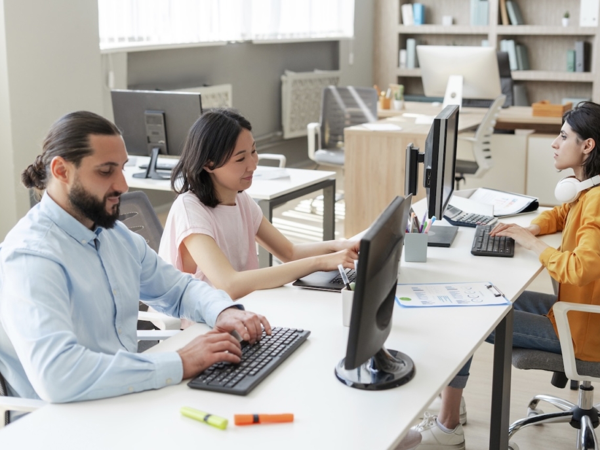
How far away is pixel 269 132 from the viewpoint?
661 cm

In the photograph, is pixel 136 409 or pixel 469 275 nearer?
pixel 136 409

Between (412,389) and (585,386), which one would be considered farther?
(585,386)

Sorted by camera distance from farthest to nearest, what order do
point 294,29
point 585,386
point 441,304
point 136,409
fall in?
point 294,29 → point 585,386 → point 441,304 → point 136,409

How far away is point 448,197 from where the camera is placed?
8.05 feet

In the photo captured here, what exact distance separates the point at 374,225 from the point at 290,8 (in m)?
5.62

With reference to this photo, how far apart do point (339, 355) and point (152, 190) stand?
12.9 ft

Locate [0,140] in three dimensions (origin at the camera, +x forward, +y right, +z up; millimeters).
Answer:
(3721, -1510, 428)

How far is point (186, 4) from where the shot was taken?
5.21 meters

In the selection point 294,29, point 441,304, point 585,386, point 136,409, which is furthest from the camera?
point 294,29

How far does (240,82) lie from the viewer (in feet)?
20.0

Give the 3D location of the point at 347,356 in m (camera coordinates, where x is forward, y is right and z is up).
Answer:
(1.21, 0.08, -0.22)

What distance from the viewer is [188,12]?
5.24 metres

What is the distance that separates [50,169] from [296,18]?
5.46 metres

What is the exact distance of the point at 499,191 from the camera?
299 centimetres

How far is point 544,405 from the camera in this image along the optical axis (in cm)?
257

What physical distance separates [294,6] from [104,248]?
17.7 ft

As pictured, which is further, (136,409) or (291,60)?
(291,60)

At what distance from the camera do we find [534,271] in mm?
2080

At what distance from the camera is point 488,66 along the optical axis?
5214mm

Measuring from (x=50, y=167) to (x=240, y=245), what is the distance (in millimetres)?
847

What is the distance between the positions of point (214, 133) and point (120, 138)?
57 cm

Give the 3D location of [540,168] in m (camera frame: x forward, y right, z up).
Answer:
(5.35, 1.76, 0.42)
